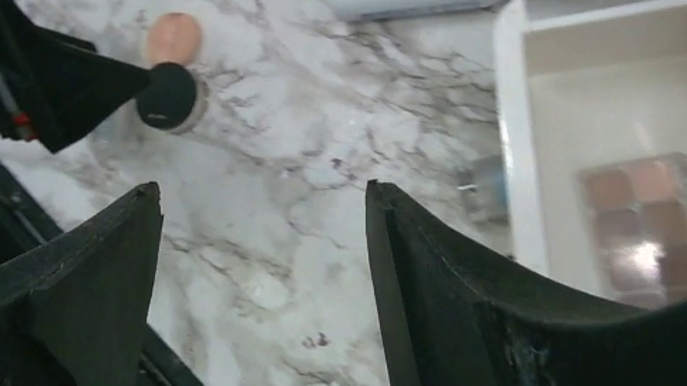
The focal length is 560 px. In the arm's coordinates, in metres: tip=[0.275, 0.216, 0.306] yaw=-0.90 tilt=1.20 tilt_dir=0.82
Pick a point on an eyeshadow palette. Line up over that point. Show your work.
Eyeshadow palette: at (645, 204)
Going straight down, the gripper lands at: (425, 258)
Error right in the picture: about 0.128 m
Error up in the picture: about 0.018 m
Picture right, in the arm's axes = (cos(yaw), sin(yaw)) = (cos(-0.90), sin(-0.90)) = (0.622, -0.783)
Picture up, in the arm's axes = (-sin(yaw), cos(yaw)) = (0.783, 0.622)
Move = error right * picture right + error up * picture up = 0.128 * (0.622, -0.783) + 0.018 * (0.783, 0.622) = (0.094, -0.089) m
Target = tip + move = (0.275, 0.216) + (0.094, -0.089) = (0.369, 0.127) m
Distance to move = sqrt(0.094^2 + (-0.089)^2) = 0.129 m
Lined up before the move (within 0.02 m)? 0.129 >= 0.02, so no
